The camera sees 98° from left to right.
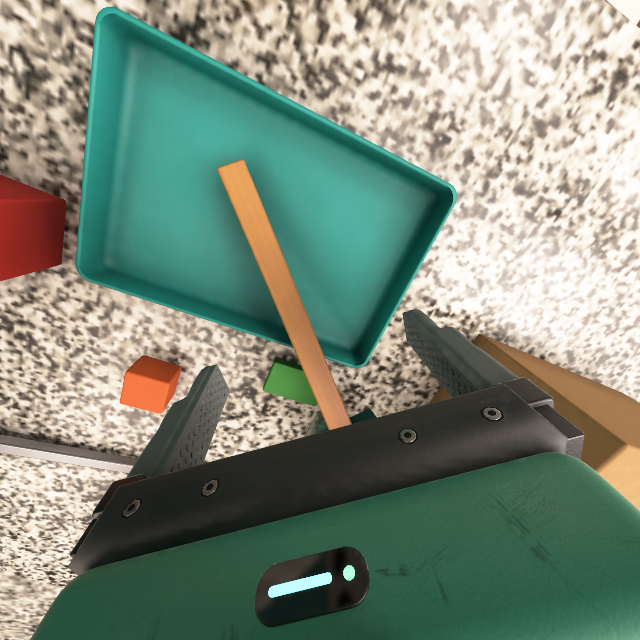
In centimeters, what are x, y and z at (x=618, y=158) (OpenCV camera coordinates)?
(22.3, -12.1, 20.6)

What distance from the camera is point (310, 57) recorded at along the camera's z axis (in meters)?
0.171

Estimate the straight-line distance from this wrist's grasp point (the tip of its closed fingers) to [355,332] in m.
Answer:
0.091

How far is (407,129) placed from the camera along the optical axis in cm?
19.0

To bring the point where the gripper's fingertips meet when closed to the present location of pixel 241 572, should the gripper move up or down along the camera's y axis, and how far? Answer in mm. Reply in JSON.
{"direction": "down", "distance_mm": 26}

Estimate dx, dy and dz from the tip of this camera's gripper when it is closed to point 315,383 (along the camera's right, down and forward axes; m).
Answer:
(0.001, 0.027, 0.037)

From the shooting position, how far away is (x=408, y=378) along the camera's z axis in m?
0.275

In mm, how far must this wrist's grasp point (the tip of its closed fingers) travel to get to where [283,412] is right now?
145

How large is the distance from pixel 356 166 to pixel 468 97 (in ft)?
0.279

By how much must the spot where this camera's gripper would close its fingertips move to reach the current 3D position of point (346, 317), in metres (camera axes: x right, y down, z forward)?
(0.027, -0.021, 0.077)

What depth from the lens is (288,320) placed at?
7.52 inches

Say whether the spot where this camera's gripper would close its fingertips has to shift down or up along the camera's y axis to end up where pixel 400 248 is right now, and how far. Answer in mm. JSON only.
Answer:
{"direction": "up", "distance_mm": 76}

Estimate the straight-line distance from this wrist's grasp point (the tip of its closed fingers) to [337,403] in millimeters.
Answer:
63

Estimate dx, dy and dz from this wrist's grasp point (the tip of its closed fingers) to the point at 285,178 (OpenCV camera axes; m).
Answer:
(-0.020, -0.119, 0.031)

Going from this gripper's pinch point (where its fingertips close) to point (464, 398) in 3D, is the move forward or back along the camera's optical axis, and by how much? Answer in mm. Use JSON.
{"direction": "back", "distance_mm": 91}

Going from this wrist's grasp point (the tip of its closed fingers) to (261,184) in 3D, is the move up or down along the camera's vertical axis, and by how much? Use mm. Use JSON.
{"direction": "up", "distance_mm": 115}

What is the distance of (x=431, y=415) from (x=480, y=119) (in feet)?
0.716

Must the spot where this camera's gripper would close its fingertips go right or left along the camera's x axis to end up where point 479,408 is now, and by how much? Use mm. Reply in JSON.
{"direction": "right", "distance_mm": 44}

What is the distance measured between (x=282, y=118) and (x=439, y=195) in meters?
0.119

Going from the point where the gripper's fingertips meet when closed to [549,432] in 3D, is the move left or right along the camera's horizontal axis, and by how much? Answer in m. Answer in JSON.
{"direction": "right", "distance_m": 0.053}
